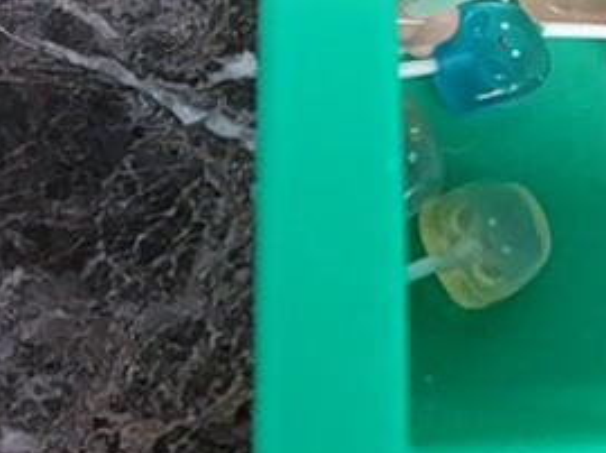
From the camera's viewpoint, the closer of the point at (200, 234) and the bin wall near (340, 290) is the bin wall near (340, 290).
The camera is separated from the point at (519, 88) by 13.2 centimetres.
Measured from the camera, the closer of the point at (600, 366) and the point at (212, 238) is the point at (600, 366).
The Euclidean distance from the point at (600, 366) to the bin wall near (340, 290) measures 9.8 centimetres.
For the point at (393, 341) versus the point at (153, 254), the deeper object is the point at (153, 254).
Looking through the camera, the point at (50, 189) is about 16.7 centimetres away.
